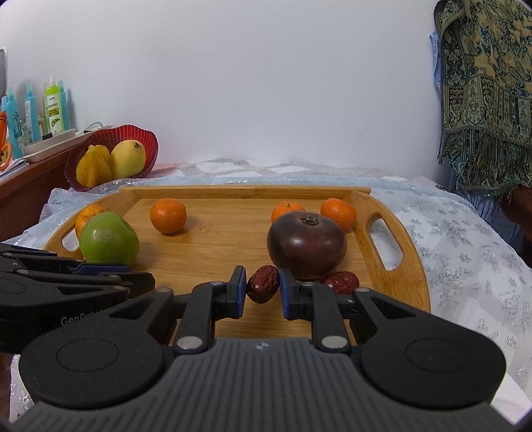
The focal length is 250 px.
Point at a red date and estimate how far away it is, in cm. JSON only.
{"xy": [263, 285], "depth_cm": 13.4}
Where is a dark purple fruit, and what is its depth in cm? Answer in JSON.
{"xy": [307, 243], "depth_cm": 17.9}
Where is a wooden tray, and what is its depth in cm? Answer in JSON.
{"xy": [224, 233], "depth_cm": 26.6}
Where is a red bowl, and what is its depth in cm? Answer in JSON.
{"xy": [109, 138], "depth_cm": 50.6}
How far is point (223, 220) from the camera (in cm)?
28.9
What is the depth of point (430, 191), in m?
0.396
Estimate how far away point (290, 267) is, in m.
0.185
